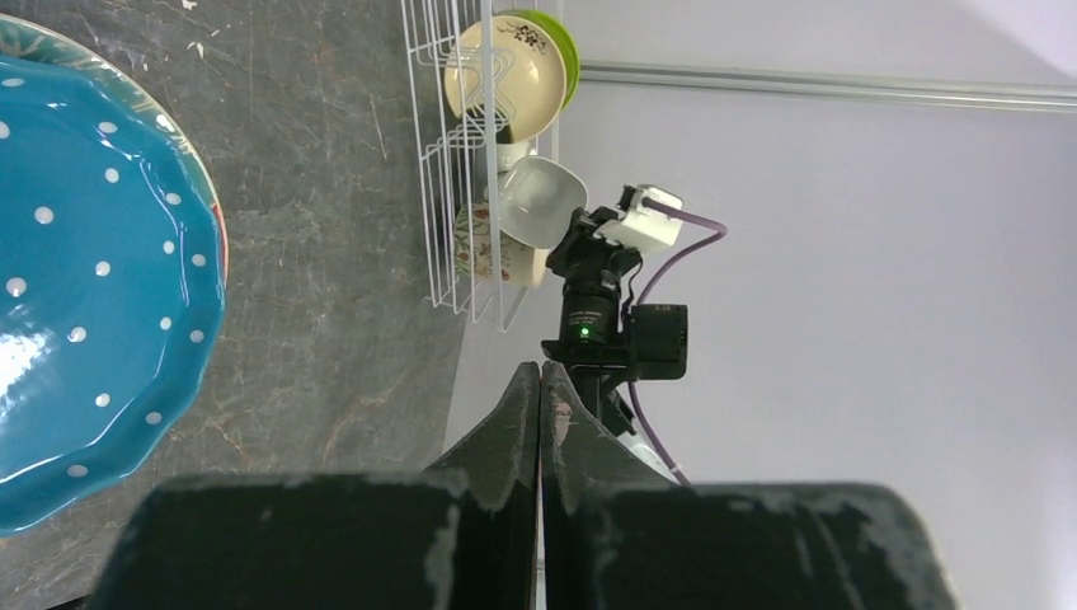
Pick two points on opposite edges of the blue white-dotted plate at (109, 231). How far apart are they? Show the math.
Physical span ≈ 18.8 cm
Edge pixels: (111, 95), (111, 483)
Span in pixels = 483 − 95 = 388 px
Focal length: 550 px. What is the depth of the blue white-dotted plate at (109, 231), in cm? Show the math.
Distance = focal length × physical span / span in pixels = 550 × 18.8 / 388 = 26.6 cm
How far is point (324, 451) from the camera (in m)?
0.53
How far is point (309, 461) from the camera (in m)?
0.51
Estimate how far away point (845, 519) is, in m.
0.03
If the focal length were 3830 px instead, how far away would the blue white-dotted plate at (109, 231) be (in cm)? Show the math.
Distance = focal length × physical span / span in pixels = 3830 × 18.8 / 388 = 185.6 cm
